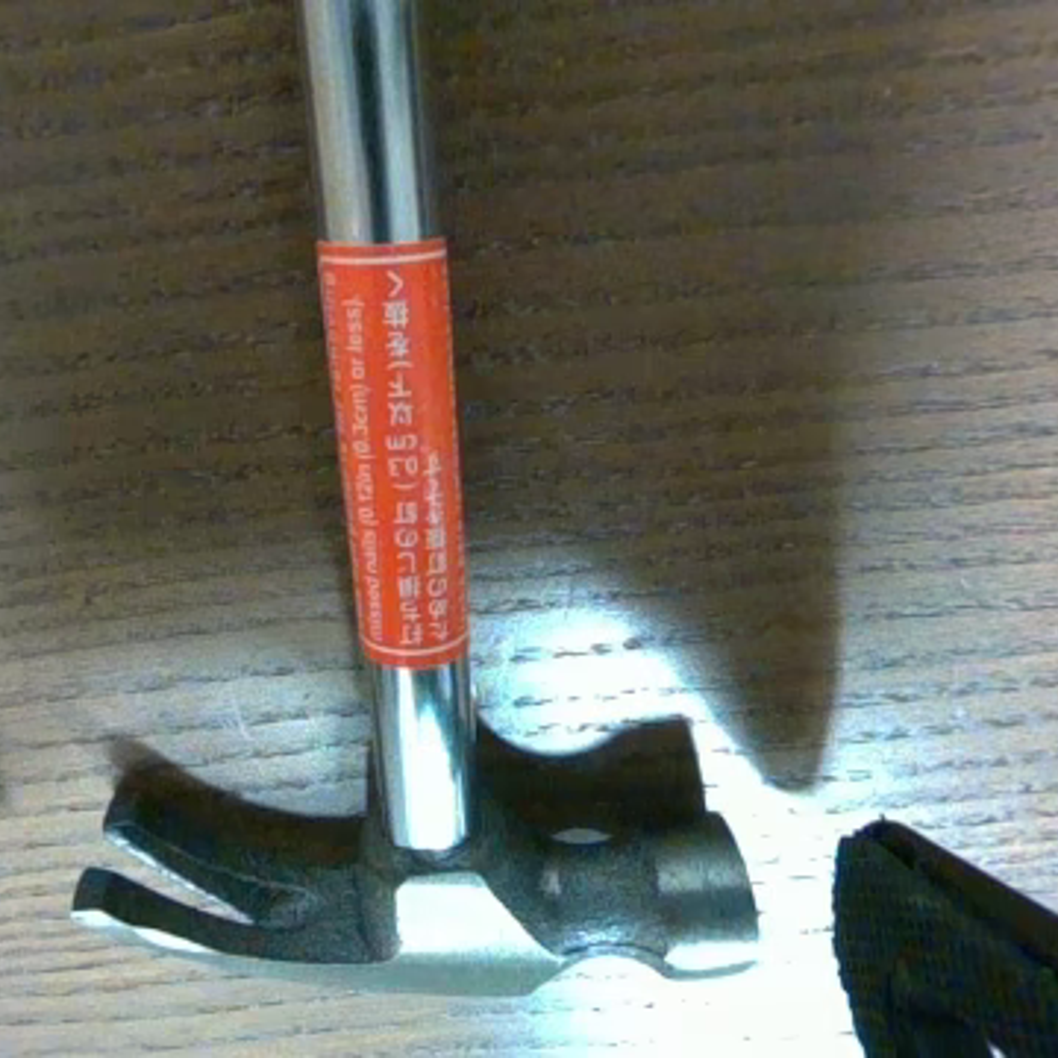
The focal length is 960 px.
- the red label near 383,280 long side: 0.035 m
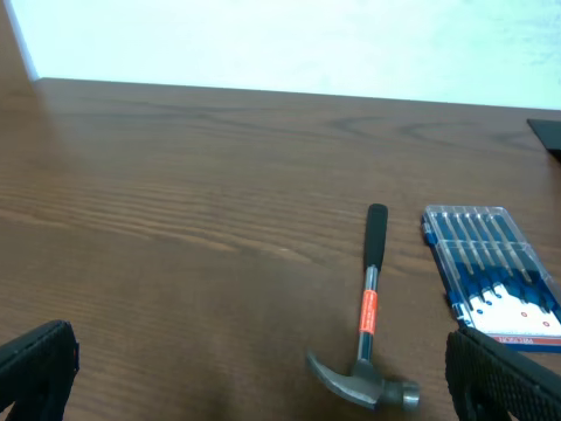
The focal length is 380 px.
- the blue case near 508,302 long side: 0.132 m
